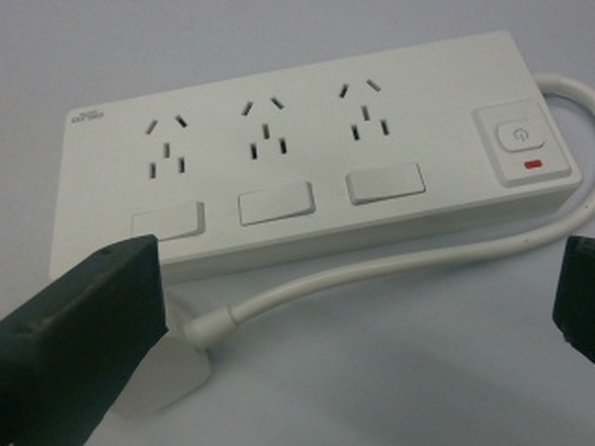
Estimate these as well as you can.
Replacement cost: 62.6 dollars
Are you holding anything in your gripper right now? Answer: No, my gripper is open and isn't holding anything.
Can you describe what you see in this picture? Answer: I see a white power strip with three sockets, three rocker switches and a power button, with its white cable curving around to a plug, between the dark fingers of my gripper.
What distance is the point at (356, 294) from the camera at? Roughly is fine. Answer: 17 centimeters
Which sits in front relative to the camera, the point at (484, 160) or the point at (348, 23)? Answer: the point at (484, 160)
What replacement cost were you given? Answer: 62.6 dollars
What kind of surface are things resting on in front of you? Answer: They're resting on a plain, pale grey or whitish surface.
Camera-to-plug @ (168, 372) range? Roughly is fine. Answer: 15 centimeters
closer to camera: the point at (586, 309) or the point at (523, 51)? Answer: the point at (586, 309)
